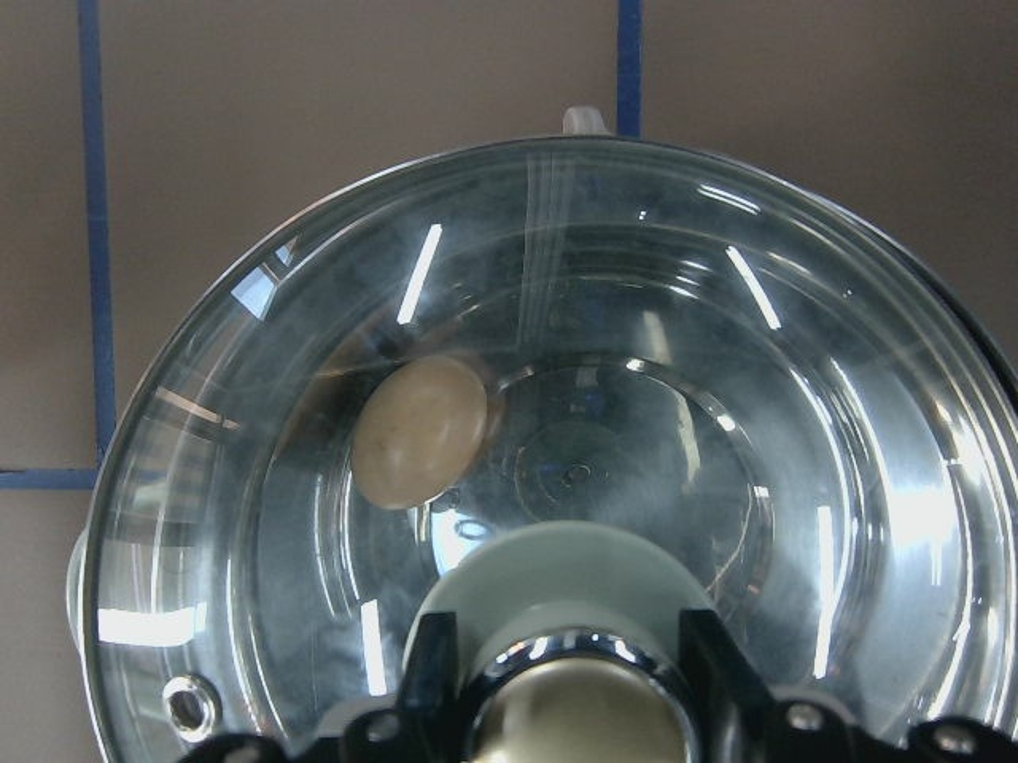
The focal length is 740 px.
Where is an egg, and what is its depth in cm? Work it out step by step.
Pixel: (419, 433)
Endpoints: (365, 497), (471, 369)
Size in the image = sqrt((471 - 365)**2 + (497 - 369)**2) = 166 px
Physical size ~ 5.9 cm
Distance = focal length * physical size / size in the image = 740 * 5.9 / 166 = 26.3 cm
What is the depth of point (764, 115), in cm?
30.5
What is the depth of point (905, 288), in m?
0.18
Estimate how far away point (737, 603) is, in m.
0.27
